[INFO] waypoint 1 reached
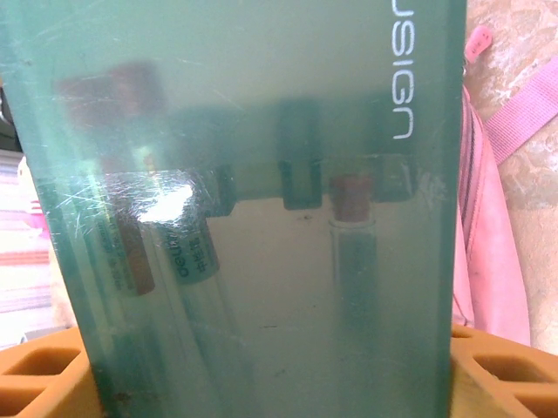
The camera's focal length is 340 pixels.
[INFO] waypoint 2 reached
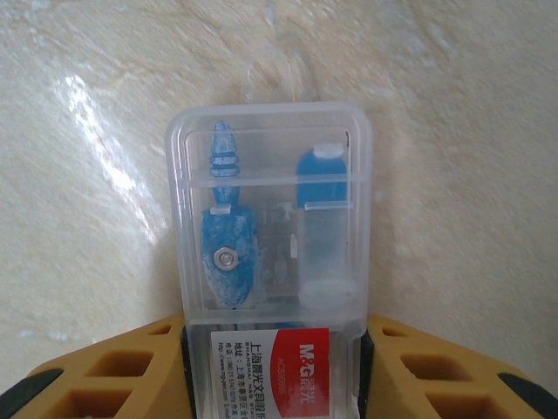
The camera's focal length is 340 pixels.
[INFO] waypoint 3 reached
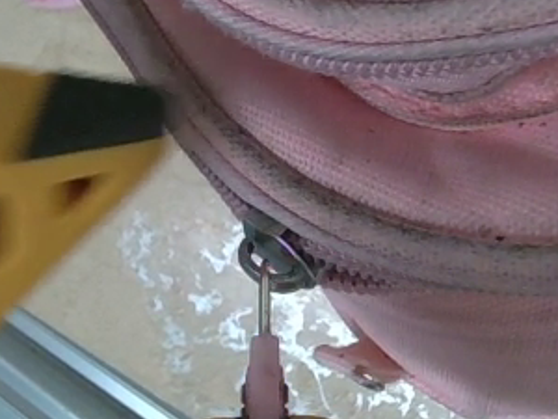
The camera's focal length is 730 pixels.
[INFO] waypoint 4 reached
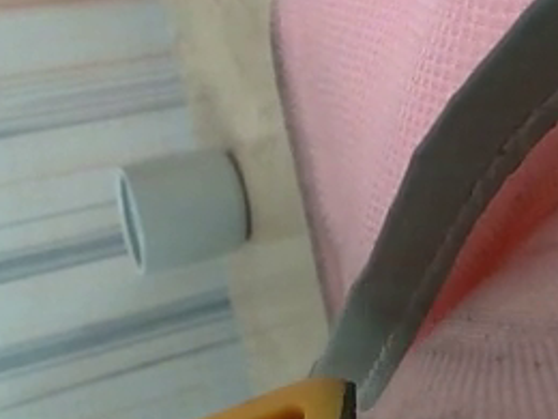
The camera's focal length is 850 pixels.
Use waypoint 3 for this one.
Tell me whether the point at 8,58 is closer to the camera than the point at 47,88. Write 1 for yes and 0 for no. 0
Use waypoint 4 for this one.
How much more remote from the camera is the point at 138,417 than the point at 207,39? About 13.4 cm further away.
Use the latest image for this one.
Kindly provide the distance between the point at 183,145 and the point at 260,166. Best guess: 22.9 cm.
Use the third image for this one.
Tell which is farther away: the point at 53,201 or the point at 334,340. The point at 334,340, it's more distant.
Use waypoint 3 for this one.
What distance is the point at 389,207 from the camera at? I'd estimate 9.3 cm.
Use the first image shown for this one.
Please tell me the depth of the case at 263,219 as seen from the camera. The camera is 5.5 cm from the case at 263,219.
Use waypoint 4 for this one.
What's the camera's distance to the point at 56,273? About 71.8 cm from the camera.
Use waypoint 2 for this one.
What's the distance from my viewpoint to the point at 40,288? Around 9.5 cm.
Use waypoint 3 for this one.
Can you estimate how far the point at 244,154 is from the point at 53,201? I'd say 2.6 cm.
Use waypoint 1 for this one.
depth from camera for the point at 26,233 That's 82.9 cm.
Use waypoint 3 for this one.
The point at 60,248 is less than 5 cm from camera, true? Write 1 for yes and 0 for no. 0
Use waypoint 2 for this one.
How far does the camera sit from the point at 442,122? Maybe 8.5 cm.
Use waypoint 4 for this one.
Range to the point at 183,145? 75.2 cm.
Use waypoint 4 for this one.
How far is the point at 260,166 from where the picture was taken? It's about 53.7 cm away.
